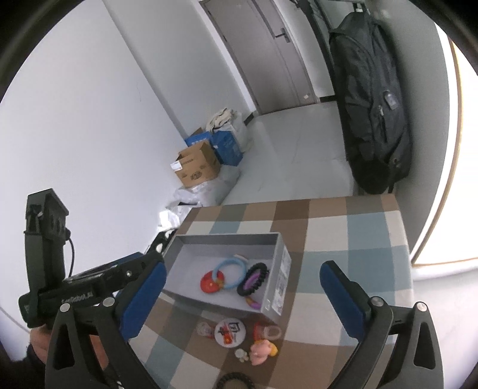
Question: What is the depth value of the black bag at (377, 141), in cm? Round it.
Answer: 30 centimeters

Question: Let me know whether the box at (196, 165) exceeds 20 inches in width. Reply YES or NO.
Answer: NO

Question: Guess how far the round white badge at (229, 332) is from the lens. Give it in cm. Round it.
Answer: 19 centimeters

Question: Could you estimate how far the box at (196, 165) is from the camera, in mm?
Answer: 1124 millimeters

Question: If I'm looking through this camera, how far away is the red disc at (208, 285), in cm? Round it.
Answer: 26 centimeters

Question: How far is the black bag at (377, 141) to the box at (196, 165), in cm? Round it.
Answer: 102 centimeters

